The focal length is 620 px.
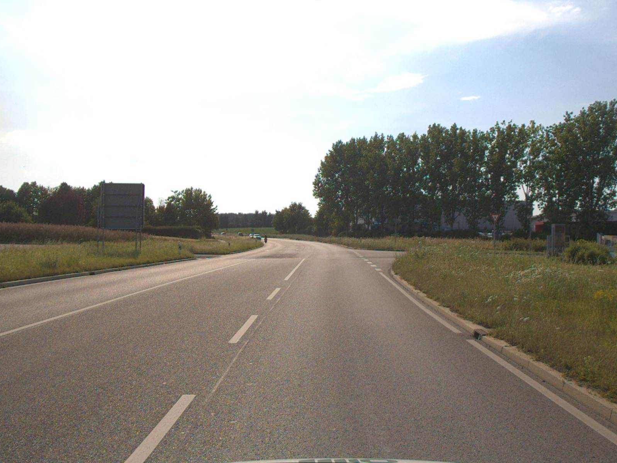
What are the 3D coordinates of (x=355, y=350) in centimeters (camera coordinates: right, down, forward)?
(64, 154, 845)

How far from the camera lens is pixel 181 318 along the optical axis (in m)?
11.2

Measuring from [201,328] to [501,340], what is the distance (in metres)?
4.67

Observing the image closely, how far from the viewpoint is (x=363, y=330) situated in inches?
398

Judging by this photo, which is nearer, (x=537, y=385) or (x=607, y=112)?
(x=537, y=385)

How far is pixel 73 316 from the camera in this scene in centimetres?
1150

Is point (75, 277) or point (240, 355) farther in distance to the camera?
point (75, 277)

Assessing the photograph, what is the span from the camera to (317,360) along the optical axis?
767 centimetres

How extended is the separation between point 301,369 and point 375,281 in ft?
45.7

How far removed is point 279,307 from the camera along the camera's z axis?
43.3ft

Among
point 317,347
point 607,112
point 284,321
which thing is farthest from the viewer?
point 607,112

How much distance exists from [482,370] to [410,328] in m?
3.15

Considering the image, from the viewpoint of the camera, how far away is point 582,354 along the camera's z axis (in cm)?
683

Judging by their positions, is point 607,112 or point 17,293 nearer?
point 17,293

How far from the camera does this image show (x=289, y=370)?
23.1 feet

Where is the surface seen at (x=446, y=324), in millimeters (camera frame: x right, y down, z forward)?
(2423, 1551, 10925)

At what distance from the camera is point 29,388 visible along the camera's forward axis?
611 centimetres

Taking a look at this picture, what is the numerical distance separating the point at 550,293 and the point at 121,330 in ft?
24.8

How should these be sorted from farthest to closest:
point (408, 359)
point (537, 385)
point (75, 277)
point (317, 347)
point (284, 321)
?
point (75, 277)
point (284, 321)
point (317, 347)
point (408, 359)
point (537, 385)

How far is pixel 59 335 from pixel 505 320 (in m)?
6.83

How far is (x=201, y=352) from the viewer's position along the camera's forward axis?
814 centimetres

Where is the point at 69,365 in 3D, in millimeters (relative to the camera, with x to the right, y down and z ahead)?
(-2732, 1462, 7155)

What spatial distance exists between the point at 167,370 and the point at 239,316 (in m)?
4.57
